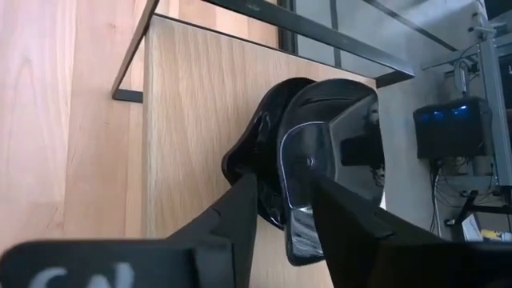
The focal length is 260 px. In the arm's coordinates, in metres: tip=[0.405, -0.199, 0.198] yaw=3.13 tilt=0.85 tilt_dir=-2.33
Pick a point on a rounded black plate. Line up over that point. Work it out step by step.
Rounded black plate: pixel (252, 152)
Where the gripper would land: (257, 189)
Offset right in the image ≈ -0.001 m
Offset up in the image ≈ 0.018 m
Image right, in the arm's axes = (cos(yaw), sin(yaw)) = (cos(3.13), sin(3.13)) = (-1.000, 0.012)
Image up, in the arm's axes = (-sin(yaw), cos(yaw)) = (-0.012, -1.000)
Move = offset right * image right + offset up * image up = -0.001 * (-1.000, 0.012) + 0.018 * (-0.012, -1.000) = (0.001, -0.018) m
Goal = tip + move = (0.405, -0.199) + (0.001, -0.018) = (0.406, -0.217) m
Length of the move = sqrt(0.001^2 + (-0.018)^2) = 0.018 m
Lined up before moving (within 0.02 m)? 0.018 < 0.02, so yes
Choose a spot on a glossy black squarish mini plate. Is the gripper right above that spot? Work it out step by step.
Glossy black squarish mini plate: pixel (336, 137)
Where the gripper would land: (257, 189)
Offset right in the image ≈ 0.034 m
Offset up in the image ≈ 0.026 m
Image right, in the arm's axes = (cos(yaw), sin(yaw)) = (cos(3.13), sin(3.13)) = (-1.000, 0.012)
Image up, in the arm's axes = (-sin(yaw), cos(yaw)) = (-0.012, -1.000)
Move = offset right * image right + offset up * image up = 0.034 * (-1.000, 0.012) + 0.026 * (-0.012, -1.000) = (-0.034, -0.026) m
Goal = tip + move = (0.405, -0.199) + (-0.034, -0.026) = (0.371, -0.225) m
Length of the move = sqrt((-0.034)^2 + (-0.026)^2) = 0.043 m
Lined up (within 0.02 m)? 0.043 >= 0.02, so no
